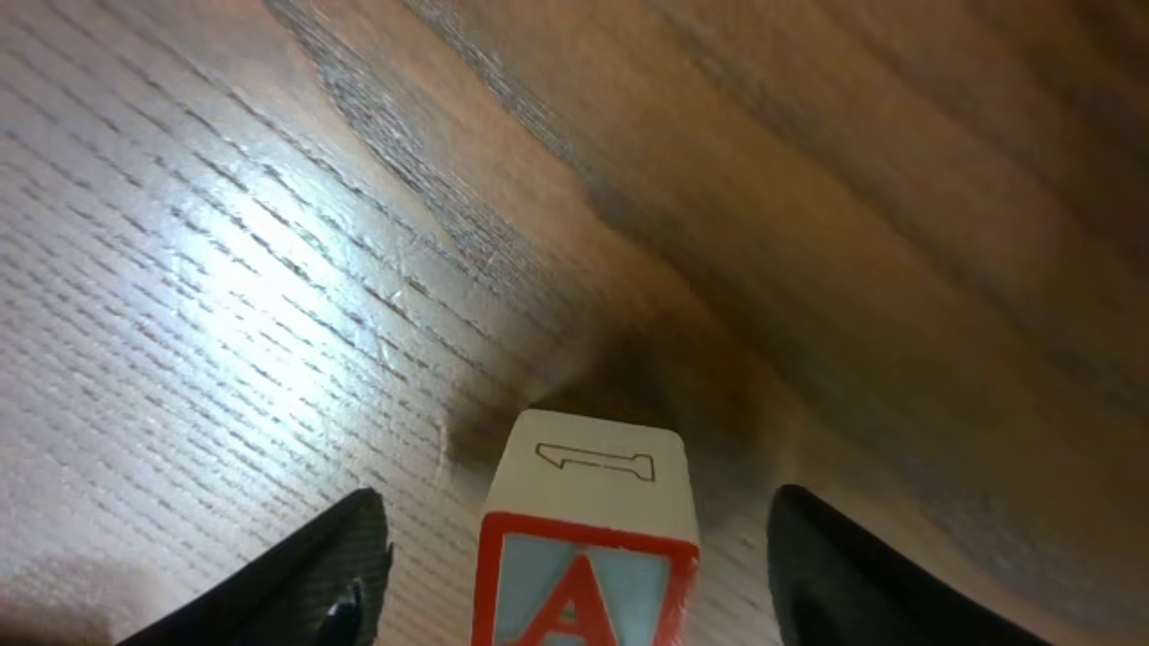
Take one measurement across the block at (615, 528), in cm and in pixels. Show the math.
True size ≈ 2.9 cm
Edges: (482, 528), (697, 528)
Size in the image = 697 − 482 = 215 px
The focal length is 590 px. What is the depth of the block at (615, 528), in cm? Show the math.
Depth = focal length × true size / size in the image = 590 × 2.9 / 215 = 8.0 cm
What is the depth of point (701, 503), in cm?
10.7
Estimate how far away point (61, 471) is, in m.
0.12
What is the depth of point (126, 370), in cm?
10.8
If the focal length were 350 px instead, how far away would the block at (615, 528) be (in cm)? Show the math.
Depth = focal length × true size / size in the image = 350 × 2.9 / 215 = 4.7 cm
